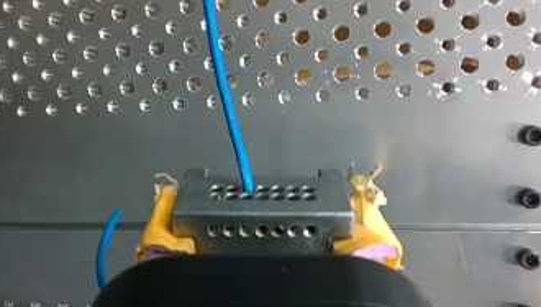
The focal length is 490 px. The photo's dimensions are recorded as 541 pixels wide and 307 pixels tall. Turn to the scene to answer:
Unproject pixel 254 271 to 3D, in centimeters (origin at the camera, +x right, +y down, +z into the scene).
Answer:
(-0.3, 2.0, 8.3)

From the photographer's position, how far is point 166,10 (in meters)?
0.267

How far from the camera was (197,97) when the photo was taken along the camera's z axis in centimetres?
27.0

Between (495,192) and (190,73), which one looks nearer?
(495,192)

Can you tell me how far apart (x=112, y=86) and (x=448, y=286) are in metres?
0.213

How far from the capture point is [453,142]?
0.808 ft

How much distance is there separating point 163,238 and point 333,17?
0.564ft

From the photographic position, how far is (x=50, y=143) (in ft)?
0.961

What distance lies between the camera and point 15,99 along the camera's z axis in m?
0.293

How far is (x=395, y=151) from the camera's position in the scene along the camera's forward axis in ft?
0.829

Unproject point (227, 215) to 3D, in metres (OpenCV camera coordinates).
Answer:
(-0.010, 0.015, 0.116)

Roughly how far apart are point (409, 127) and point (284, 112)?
0.210ft

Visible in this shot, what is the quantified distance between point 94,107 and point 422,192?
18.8 centimetres

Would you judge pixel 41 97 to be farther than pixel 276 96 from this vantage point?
Yes

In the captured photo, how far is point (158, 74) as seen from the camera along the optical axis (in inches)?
10.75

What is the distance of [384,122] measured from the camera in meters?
0.252

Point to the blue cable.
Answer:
(222,79)
